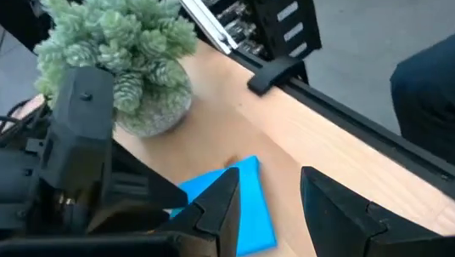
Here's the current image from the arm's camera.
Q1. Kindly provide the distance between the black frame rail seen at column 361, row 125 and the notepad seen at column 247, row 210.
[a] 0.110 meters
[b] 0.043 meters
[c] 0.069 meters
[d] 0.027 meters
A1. a

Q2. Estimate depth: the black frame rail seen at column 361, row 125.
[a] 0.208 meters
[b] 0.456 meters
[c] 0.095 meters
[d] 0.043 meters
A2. a

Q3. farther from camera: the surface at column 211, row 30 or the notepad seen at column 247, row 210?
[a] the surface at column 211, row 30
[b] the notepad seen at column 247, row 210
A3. a

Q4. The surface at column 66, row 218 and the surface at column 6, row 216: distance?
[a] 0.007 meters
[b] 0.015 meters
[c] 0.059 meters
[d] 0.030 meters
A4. d

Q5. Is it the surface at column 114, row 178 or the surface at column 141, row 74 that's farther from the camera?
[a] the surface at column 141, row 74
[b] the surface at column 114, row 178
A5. a

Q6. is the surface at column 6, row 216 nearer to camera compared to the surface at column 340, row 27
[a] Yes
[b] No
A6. a

